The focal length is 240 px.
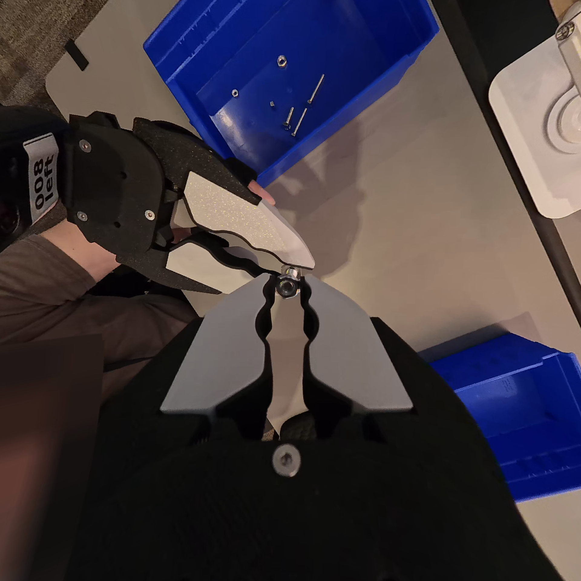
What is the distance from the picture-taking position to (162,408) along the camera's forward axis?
0.064 meters

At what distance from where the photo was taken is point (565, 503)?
48.2 cm

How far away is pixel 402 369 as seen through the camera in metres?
0.075

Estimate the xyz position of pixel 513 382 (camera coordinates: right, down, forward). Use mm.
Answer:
(393, 162, 431)

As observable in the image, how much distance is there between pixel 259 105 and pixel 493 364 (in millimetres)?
537

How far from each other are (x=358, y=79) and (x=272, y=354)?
19.33 inches

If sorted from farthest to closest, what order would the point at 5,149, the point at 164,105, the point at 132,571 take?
the point at 164,105
the point at 5,149
the point at 132,571

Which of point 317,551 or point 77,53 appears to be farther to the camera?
point 77,53

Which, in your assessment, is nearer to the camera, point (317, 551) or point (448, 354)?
point (317, 551)

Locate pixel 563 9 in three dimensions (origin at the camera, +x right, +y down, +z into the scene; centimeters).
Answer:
(24.8, -25.5, 22.1)

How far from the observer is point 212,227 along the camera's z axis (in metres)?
0.148

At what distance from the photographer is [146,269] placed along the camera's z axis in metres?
0.165

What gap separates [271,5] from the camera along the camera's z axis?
13.62 inches

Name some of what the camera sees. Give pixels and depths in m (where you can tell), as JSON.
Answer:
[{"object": "bolt", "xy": [287, 288], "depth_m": 0.142}, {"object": "nut", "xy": [290, 270]}, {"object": "blue bin", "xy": [188, 56], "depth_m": 0.344}]

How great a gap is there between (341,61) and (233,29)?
0.160 meters

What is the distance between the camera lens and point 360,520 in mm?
42

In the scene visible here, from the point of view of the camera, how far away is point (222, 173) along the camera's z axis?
0.133 metres

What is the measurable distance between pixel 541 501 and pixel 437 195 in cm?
64.4
